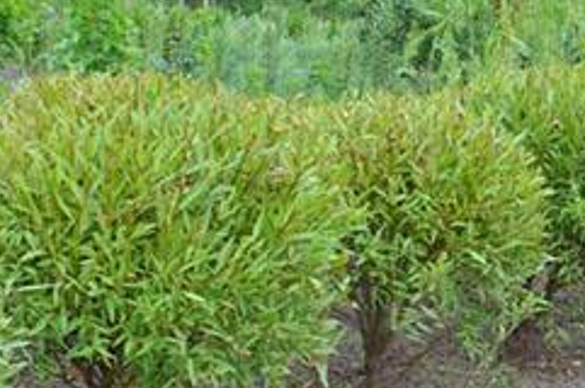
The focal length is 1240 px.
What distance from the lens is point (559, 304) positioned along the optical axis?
220 inches

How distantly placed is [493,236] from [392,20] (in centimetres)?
661

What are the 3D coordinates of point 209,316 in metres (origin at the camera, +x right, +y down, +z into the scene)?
(-0.20, 0.30, 2.98)

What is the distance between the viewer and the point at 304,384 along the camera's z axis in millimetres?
4367

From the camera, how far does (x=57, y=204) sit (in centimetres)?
298

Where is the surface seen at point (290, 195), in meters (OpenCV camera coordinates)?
(-0.01, 0.00, 3.21)

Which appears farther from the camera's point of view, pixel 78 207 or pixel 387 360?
pixel 387 360

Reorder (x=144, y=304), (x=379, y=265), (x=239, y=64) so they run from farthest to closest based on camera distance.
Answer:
(x=239, y=64)
(x=379, y=265)
(x=144, y=304)

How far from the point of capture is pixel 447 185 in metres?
3.91

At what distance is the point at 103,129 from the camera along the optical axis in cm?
301

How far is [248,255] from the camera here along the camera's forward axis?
3065mm

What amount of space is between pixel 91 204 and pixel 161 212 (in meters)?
0.17

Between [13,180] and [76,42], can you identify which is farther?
[76,42]

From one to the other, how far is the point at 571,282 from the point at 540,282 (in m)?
0.46

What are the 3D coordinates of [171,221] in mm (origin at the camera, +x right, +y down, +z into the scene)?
(-293, 68, 2986)

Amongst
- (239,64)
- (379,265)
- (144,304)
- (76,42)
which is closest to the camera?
(144,304)

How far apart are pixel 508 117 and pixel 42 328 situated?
2414mm

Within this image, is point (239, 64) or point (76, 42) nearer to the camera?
point (76, 42)

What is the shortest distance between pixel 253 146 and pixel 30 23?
679 centimetres

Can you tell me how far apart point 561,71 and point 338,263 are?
6.41ft

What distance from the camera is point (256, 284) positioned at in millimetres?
3072

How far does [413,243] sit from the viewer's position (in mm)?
3897

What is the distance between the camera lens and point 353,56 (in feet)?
36.2
